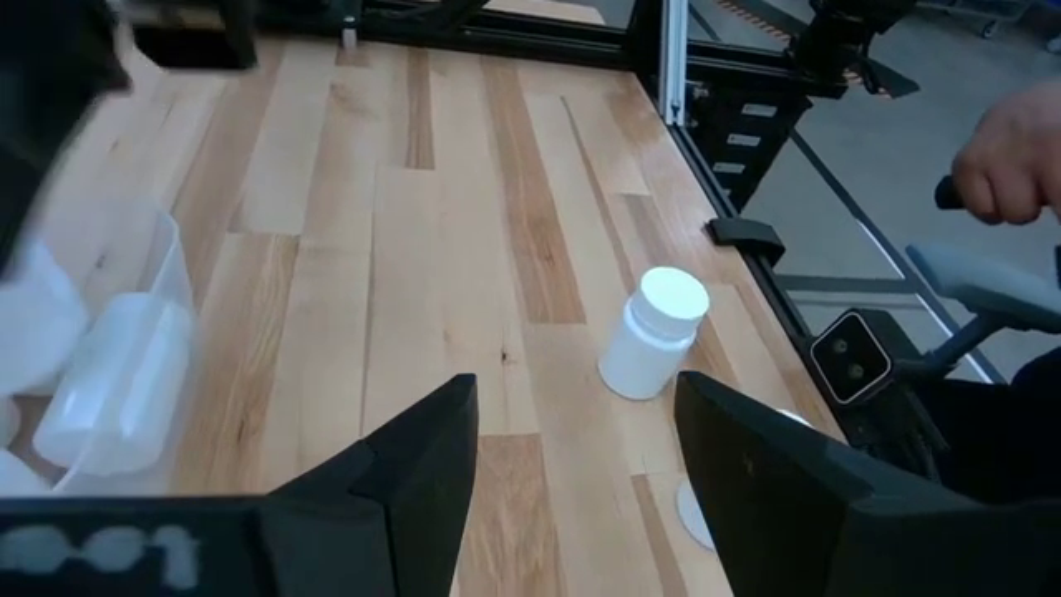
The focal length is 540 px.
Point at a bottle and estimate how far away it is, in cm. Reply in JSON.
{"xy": [665, 309], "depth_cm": 25.8}
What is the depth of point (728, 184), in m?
0.737
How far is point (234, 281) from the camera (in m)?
0.307
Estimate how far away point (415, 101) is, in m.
0.480
